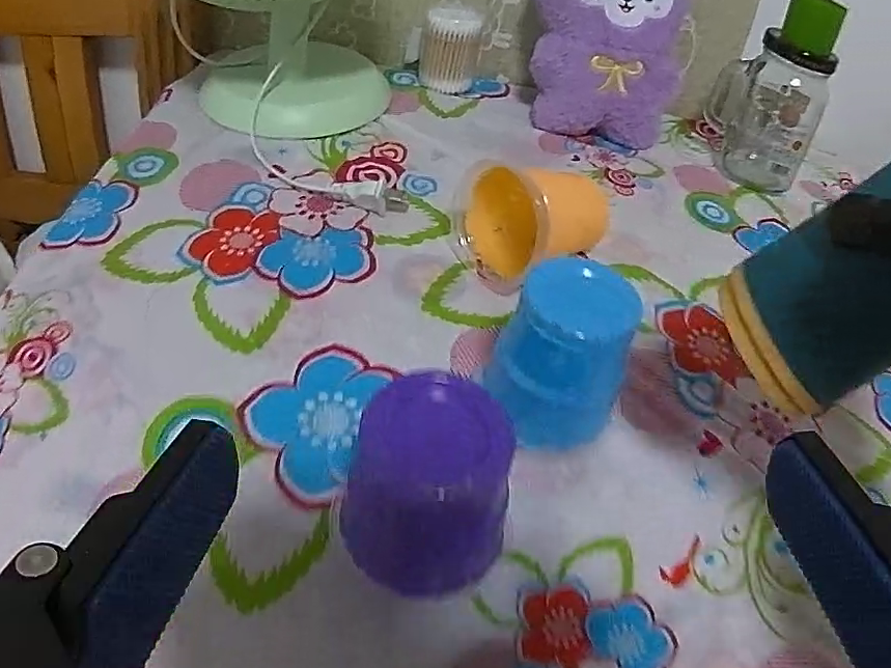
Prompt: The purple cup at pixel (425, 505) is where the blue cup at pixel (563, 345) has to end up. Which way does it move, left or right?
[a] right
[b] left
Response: b

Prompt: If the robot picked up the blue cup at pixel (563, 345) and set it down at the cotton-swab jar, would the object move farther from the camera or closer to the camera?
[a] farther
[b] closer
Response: a

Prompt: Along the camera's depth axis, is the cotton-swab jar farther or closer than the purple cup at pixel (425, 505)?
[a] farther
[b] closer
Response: a

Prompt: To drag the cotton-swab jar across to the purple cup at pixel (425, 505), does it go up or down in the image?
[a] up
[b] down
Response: b

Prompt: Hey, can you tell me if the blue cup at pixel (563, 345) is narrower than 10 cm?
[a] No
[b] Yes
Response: b

